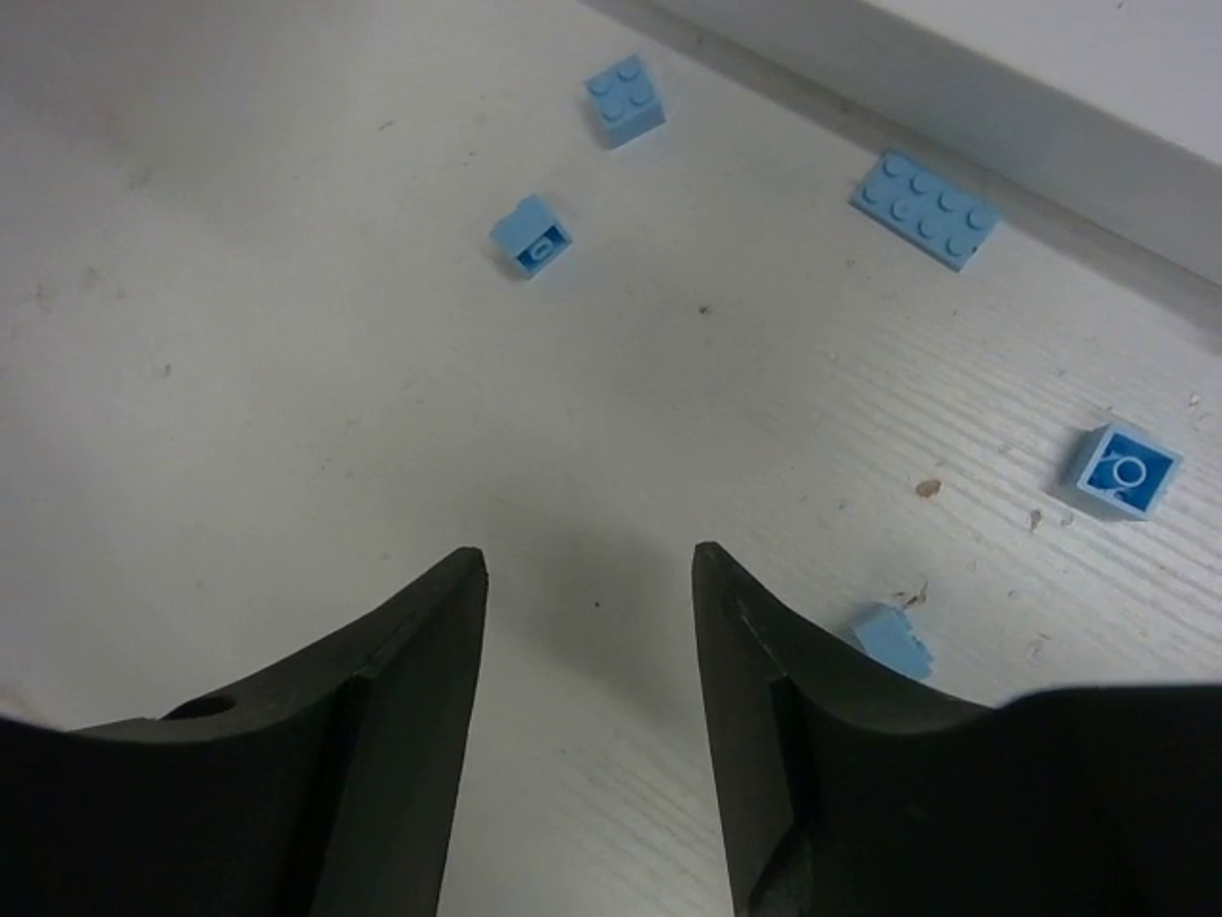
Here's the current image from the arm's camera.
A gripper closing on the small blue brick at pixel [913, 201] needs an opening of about 0.6 in.
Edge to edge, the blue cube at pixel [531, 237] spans 0.6 in.
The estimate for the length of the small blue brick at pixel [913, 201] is 1.2 in.
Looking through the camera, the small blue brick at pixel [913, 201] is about 7.2 in away.
